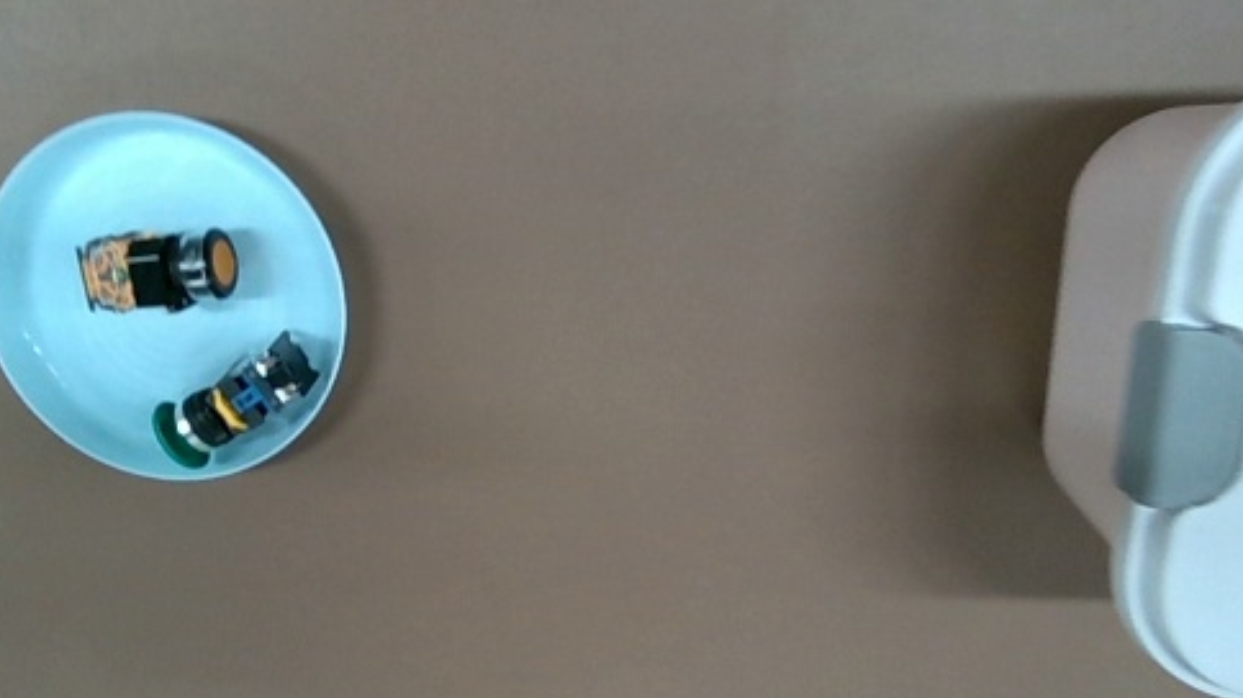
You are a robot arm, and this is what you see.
Before I do anything, I need to know how wide the light blue plate located at column 91, row 373 is. Answer in cm. Digits only.
Answer: 18.6
If I'm looking through this camera, how far away is the light blue plate located at column 91, row 373, in cm? Digits only.
Answer: 51.7
